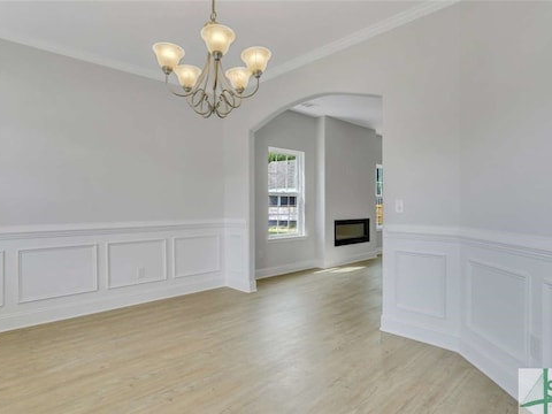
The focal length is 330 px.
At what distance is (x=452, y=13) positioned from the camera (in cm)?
278

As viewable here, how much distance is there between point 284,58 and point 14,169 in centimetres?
308

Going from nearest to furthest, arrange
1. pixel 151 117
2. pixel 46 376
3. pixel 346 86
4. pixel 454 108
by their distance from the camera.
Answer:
pixel 46 376 < pixel 454 108 < pixel 346 86 < pixel 151 117

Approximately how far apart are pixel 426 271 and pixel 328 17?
2417mm

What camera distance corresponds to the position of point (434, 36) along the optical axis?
9.50 ft

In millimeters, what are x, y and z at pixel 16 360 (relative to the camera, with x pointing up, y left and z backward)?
(-1205, 2037, -2505)

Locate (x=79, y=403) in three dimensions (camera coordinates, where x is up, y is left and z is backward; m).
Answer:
(-1.19, 1.19, -1.96)

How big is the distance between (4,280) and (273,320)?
2688 mm

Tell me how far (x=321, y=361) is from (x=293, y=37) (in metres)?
3.00

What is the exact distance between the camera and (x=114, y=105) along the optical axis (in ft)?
12.6

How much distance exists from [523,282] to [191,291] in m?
3.66

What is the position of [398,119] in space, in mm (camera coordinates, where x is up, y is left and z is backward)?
(813, -1125, -3143)

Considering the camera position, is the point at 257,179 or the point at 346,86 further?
the point at 257,179

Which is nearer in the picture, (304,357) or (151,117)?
(304,357)

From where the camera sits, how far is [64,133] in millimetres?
3470

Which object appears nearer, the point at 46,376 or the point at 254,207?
the point at 46,376

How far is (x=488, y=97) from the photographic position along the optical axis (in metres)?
2.44

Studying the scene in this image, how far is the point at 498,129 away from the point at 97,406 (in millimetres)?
3120

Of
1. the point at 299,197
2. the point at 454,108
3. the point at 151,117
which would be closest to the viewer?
the point at 454,108

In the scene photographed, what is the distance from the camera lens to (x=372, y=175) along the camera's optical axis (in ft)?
25.4

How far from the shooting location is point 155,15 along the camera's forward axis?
2867 mm

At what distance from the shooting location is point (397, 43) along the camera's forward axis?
313 cm

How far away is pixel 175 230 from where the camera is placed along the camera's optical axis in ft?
14.4
